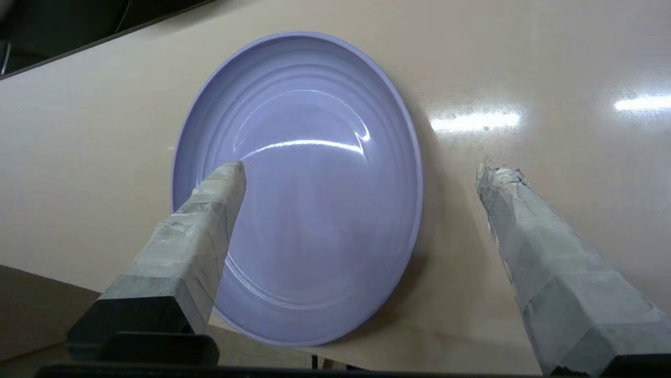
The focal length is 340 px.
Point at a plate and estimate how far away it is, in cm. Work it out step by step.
Pixel: (299, 184)
Opposite edges: (241, 50), (362, 323)
Span in the image = sqrt((362 - 241)^2 + (323 - 50)^2) = 299 px
Physical span: about 18.8 cm
Distance from the camera = focal length * physical span / span in the image = 340 * 18.8 / 299 = 21.4 cm
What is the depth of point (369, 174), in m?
0.20
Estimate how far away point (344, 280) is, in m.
0.20
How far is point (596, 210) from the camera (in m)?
0.15
